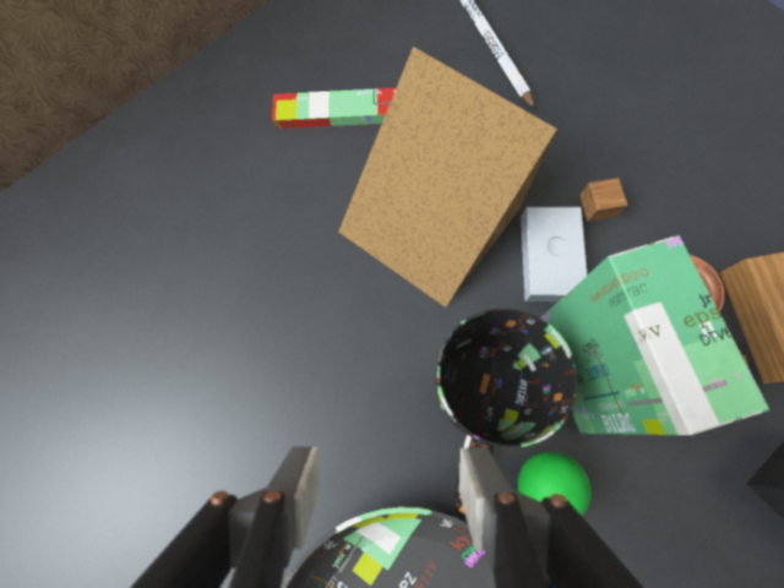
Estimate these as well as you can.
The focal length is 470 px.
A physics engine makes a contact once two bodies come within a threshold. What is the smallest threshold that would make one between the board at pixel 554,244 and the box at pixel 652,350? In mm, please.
Approximately 5 millimeters
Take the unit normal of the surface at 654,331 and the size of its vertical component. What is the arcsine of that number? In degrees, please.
Approximately 90°
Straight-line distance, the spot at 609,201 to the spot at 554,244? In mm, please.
Approximately 51 millimeters
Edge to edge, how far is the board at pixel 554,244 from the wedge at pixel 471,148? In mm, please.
Approximately 5 millimeters
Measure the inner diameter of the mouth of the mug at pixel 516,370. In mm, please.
Approximately 70 millimeters
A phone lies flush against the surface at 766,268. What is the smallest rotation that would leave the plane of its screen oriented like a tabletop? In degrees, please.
Approximately 0°
